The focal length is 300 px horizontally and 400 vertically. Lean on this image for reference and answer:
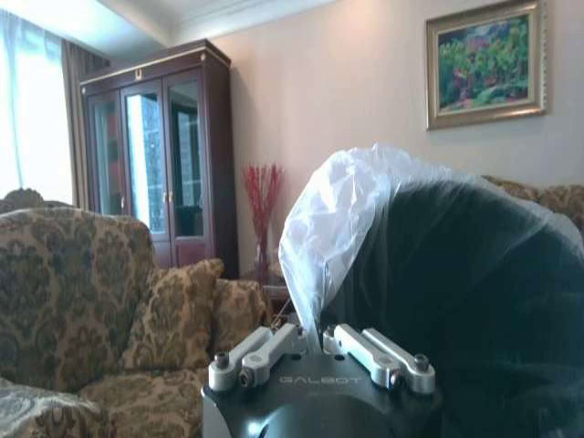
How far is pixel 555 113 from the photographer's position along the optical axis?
7.045ft

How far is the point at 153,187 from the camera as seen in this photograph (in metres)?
2.847

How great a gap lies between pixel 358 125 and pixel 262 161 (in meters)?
0.946

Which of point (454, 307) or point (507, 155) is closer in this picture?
point (454, 307)

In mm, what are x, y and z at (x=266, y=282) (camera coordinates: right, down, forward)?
(-219, 359, 2310)

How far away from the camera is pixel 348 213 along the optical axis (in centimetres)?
19.5

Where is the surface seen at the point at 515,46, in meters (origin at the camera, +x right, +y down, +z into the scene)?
(1.640, -0.975, 2.194)

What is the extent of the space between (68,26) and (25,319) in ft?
8.547

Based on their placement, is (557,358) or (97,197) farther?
(97,197)

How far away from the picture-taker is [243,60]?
2.943 meters

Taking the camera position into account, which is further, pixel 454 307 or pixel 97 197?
pixel 97 197

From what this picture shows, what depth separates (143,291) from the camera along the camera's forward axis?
1465 millimetres

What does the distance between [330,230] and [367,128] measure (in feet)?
8.327

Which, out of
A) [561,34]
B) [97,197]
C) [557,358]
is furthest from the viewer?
[97,197]

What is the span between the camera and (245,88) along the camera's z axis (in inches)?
116.00

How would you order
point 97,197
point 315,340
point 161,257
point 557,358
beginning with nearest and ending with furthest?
point 315,340 < point 557,358 < point 161,257 < point 97,197

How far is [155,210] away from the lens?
2.845 meters

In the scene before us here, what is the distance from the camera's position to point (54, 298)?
1137 millimetres

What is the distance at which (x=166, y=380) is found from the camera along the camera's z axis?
1157mm

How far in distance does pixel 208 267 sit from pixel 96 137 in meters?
2.496

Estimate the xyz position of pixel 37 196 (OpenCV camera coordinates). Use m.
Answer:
(-1.145, -0.080, 1.315)

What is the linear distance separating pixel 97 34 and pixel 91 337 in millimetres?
2575

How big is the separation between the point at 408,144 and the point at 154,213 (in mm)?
2361
